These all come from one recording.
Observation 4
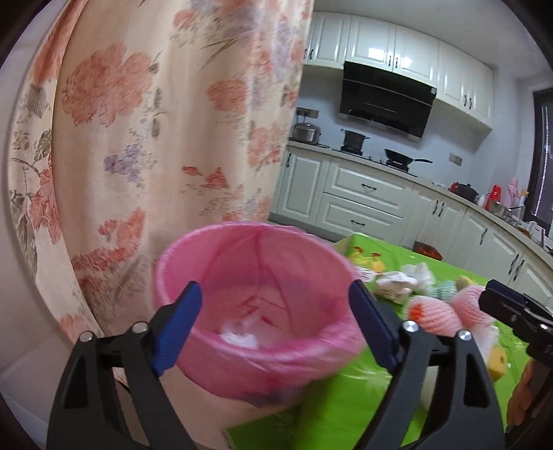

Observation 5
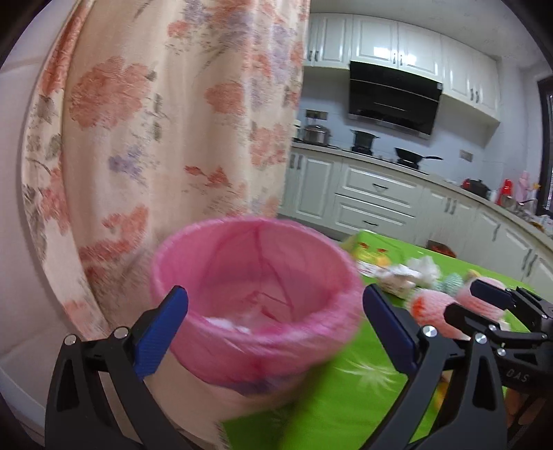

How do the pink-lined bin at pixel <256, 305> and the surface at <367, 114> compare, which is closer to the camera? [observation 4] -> pink-lined bin at pixel <256, 305>
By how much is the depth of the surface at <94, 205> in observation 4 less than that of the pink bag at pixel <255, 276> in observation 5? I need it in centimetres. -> 21.4
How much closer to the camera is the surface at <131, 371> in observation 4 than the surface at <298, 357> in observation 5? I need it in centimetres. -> 10.1
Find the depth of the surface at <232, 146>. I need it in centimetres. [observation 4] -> 36.1
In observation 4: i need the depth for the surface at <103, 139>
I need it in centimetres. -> 14.9
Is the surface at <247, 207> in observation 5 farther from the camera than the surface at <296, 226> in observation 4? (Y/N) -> N
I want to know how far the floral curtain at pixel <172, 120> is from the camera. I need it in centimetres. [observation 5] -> 28.4
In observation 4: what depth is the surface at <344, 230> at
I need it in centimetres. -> 181.7
